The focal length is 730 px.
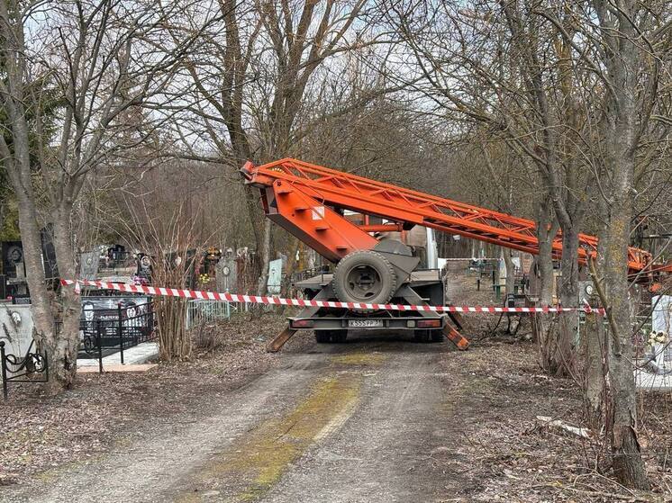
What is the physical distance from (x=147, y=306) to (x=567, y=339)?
29.5 feet

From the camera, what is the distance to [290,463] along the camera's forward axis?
617 cm

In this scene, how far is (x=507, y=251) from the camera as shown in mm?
23922

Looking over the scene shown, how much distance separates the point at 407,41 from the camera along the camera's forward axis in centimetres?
889

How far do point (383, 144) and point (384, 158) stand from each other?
0.75 meters

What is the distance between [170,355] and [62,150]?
4.18 meters

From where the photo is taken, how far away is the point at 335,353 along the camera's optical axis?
1319cm

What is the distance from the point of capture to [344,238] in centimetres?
1343

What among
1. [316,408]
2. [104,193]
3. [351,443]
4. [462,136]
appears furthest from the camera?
[104,193]

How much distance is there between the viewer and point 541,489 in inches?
204

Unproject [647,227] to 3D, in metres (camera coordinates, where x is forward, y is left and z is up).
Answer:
(12.19, -5.19, 0.41)

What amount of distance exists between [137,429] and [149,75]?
4.43 m

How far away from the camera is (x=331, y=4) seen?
17875 mm

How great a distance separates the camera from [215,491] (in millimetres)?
5484

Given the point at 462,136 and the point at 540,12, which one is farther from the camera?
the point at 462,136

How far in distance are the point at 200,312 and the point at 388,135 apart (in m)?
7.61

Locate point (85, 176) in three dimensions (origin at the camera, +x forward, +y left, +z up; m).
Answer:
(9.77, 3.35, 1.00)

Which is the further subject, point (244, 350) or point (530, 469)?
point (244, 350)

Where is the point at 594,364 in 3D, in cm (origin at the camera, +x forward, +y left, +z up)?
(748, -264, -116)

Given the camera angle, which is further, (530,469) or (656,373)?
(656,373)

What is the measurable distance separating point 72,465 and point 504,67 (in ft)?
22.9

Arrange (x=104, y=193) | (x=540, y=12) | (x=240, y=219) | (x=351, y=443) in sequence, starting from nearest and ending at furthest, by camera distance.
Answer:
(x=540, y=12) → (x=351, y=443) → (x=104, y=193) → (x=240, y=219)

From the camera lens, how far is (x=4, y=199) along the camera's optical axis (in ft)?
64.9
